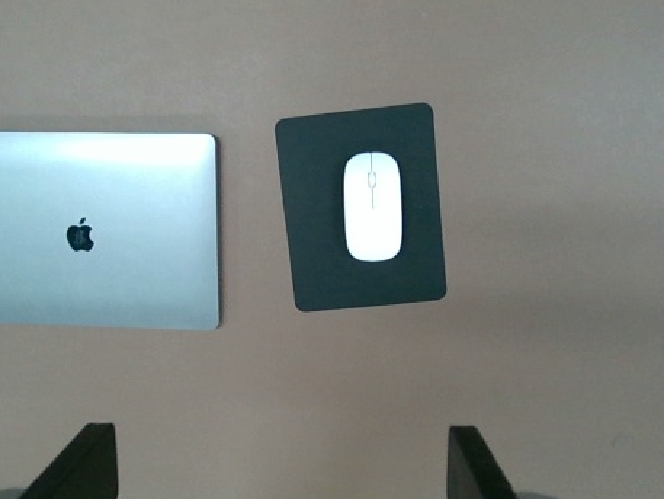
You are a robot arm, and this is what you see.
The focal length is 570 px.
Operator: How long would a straight line from point (278, 214) to point (98, 175) be in m? Number only.
Robot: 0.197
Operator: Estimate depth: point (9, 108). Use m. Number only.
Robot: 0.589
Operator: Please estimate how far point (490, 348) lies from point (342, 118). Use m. Number only.
Robot: 0.297
Operator: Is point (342, 118) at less than 0.7 m from the camera? (yes/no)
Robot: yes
Operator: Camera-to-point (583, 330) range in m? Number only.
Robot: 0.618
Operator: How far back from the lens is point (660, 258) in m? Number only.
Robot: 0.602
